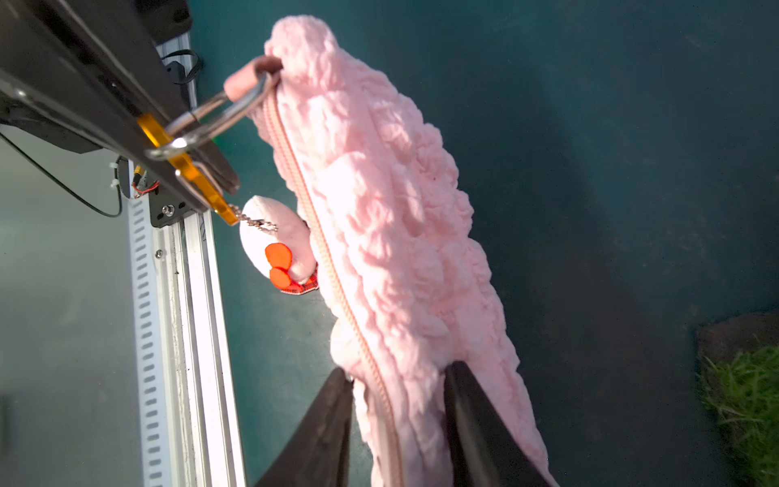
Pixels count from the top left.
In the photo, the white plush chicken charm seen at x=277, y=249 is found to the left of the gripper.
